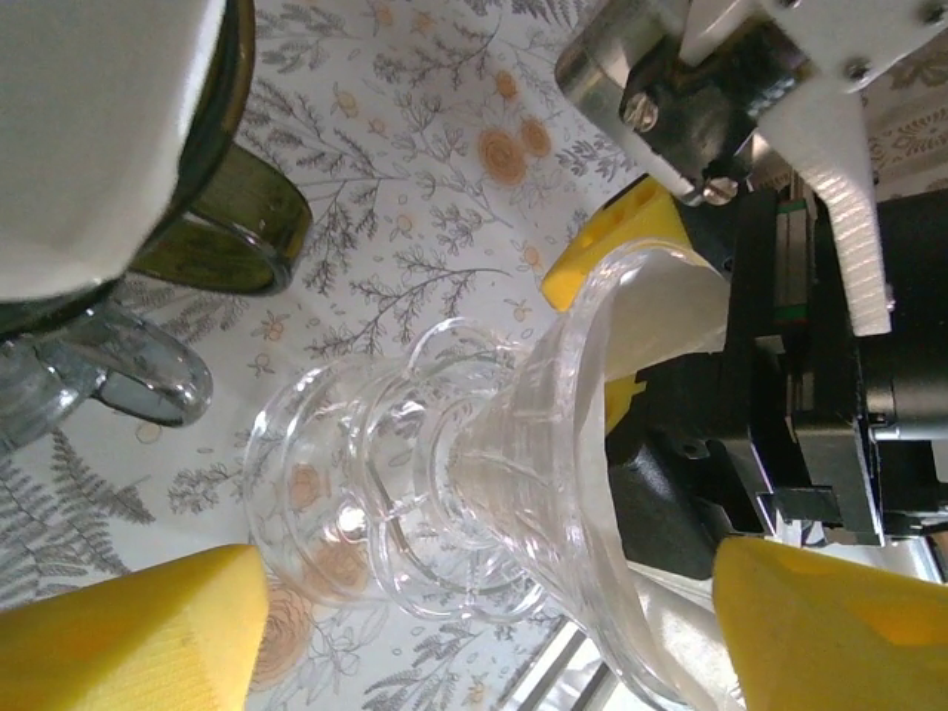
Determine whether the dripper at (430,480) is positioned to the right of the gripper in the frame. True or false? -> False.
Looking down the gripper's axis, how far ahead of the tips is the dripper at (430,480) (cm)? -> 16.4 centimetres.
